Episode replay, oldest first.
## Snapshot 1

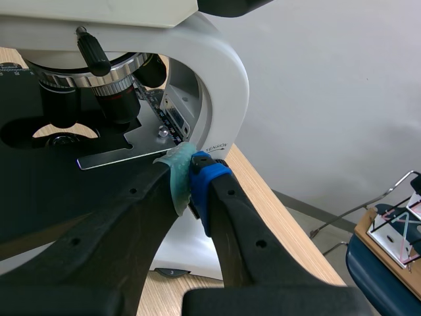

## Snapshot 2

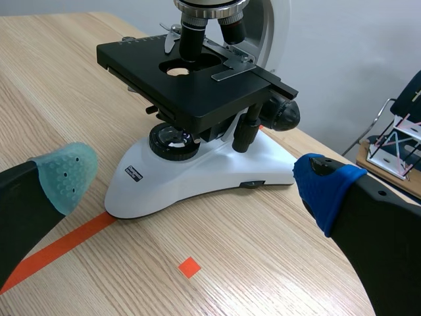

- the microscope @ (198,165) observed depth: 33 cm
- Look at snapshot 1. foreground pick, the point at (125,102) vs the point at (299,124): The point at (125,102)
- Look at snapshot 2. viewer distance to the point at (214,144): 36 cm
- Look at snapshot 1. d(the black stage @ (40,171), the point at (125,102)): 6 cm
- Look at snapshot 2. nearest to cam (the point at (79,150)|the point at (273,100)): The point at (79,150)
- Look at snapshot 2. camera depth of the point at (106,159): 39 cm
